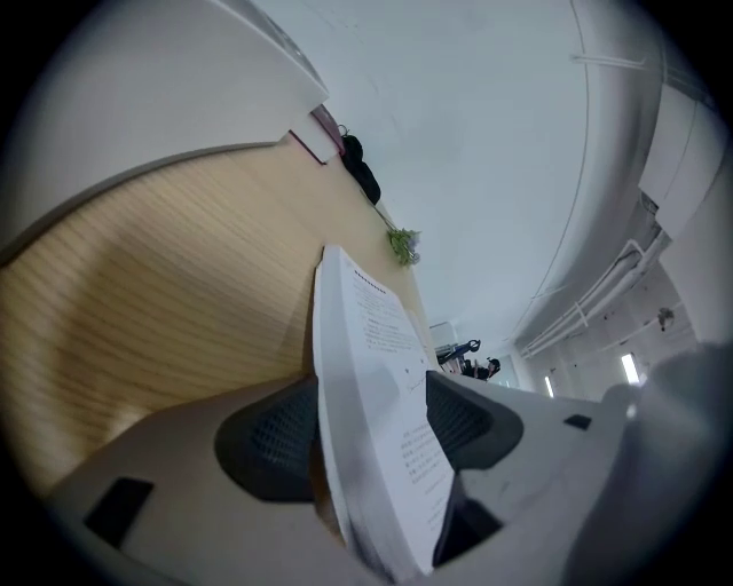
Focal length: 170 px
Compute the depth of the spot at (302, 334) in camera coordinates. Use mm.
About 114mm.
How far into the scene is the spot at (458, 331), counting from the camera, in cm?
About 268.7cm.
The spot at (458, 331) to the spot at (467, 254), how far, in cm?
About 189.9cm.
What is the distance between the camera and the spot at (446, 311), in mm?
About 2012mm.
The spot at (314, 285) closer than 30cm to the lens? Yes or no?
Yes.
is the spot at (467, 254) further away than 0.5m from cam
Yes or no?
Yes.
